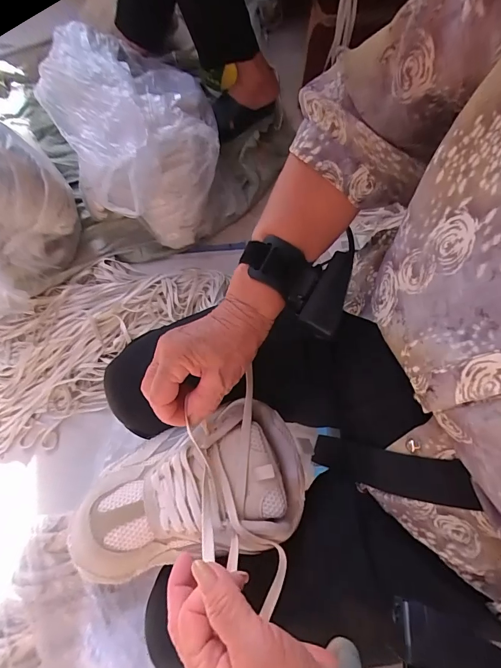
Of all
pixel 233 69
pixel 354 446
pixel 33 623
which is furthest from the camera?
pixel 233 69

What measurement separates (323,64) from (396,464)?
0.998 m

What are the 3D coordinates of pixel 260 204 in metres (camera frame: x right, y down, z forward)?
(0.026, -0.325, 0.929)

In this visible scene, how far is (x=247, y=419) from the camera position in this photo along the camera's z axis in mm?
330

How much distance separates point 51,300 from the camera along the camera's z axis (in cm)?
84.7

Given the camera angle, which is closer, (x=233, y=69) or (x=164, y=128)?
(x=164, y=128)

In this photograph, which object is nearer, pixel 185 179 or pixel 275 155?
pixel 185 179

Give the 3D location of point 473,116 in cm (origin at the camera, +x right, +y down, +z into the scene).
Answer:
(11.5, -11.2, 19.1)

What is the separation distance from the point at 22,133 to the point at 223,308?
1.075 meters

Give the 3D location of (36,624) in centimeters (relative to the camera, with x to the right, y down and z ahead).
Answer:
(-32.1, 43.6, 55.3)

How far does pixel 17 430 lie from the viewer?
0.770m

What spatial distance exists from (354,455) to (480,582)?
11.9 cm

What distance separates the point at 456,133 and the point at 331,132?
9.1 centimetres

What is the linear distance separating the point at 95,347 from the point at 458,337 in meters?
0.724

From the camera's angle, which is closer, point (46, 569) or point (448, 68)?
point (448, 68)

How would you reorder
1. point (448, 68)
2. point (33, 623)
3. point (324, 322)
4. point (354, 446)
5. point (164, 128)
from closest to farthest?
point (448, 68) < point (324, 322) < point (354, 446) < point (33, 623) < point (164, 128)

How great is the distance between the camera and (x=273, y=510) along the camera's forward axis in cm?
30.2

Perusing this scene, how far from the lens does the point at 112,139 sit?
722 millimetres

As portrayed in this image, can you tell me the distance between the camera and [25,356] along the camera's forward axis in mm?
805

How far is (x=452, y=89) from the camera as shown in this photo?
22.2cm

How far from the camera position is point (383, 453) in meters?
0.286

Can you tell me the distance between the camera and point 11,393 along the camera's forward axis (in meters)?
0.799

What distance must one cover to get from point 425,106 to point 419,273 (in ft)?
0.390
